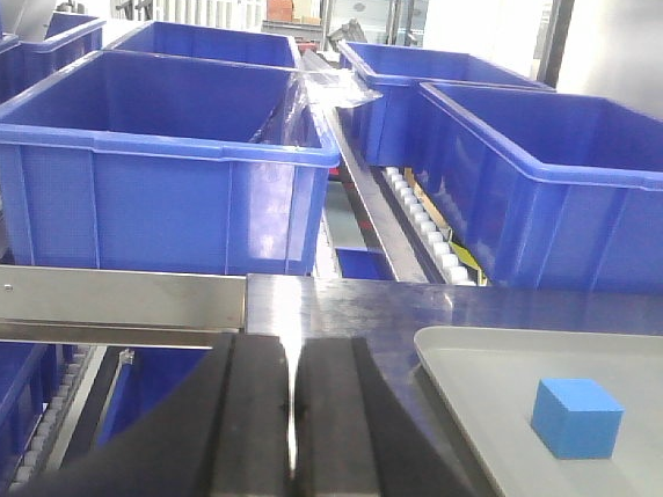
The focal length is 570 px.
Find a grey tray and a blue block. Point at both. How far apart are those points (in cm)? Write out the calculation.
Grey tray: pixel (486, 372), depth ≈ 43.3 cm
Blue block: pixel (576, 416), depth ≈ 33.5 cm
Gap in the image plane ≈ 1.7 cm
Depth gap = 43.3 − 33.5 = 9.8 cm
Distance = √(gap in the image plane² + depth gap²) = √(1.7² + 9.8²) = 9.9 cm
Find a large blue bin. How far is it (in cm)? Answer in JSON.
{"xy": [386, 126], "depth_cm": 103.2}
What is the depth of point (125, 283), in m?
0.606
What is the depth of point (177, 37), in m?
1.339
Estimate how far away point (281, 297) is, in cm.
54.2
